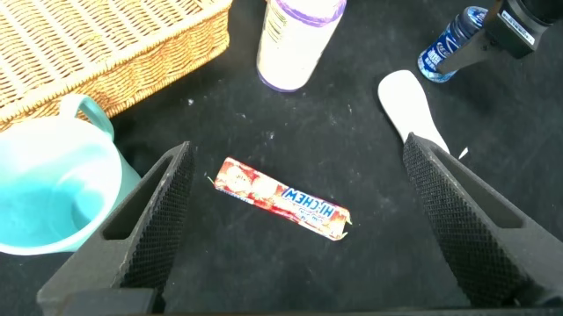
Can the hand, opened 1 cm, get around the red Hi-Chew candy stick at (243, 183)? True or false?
false
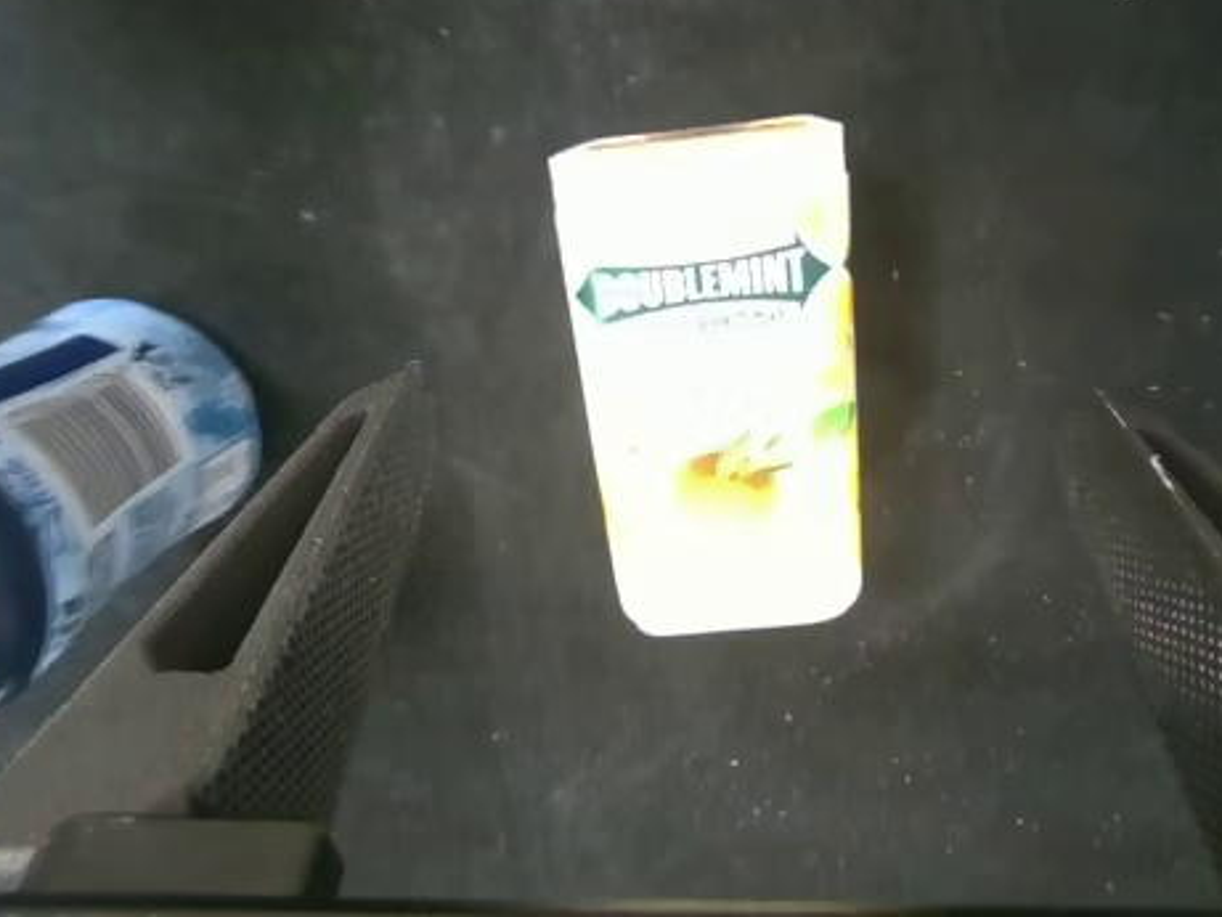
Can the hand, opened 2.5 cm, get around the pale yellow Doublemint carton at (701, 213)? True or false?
false
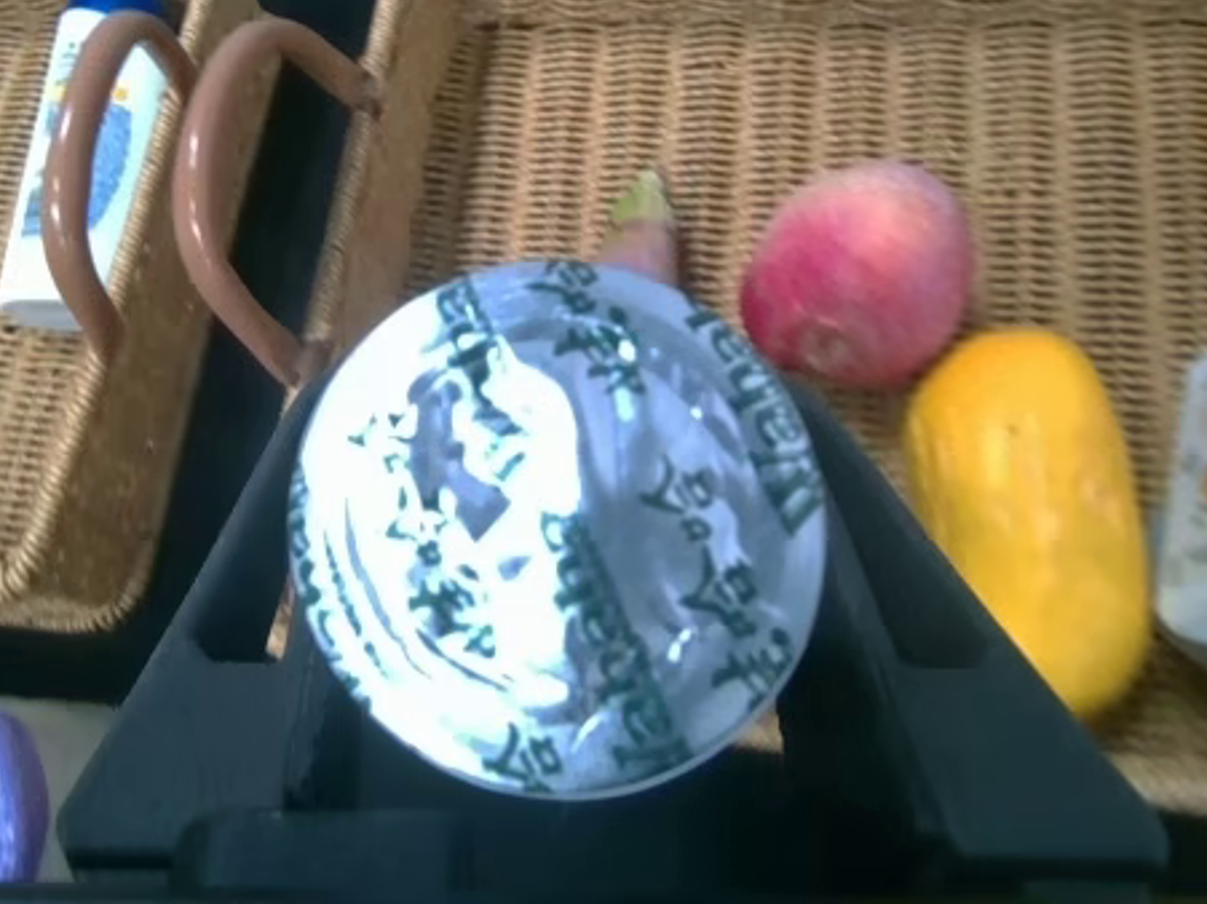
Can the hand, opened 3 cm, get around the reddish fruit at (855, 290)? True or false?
false
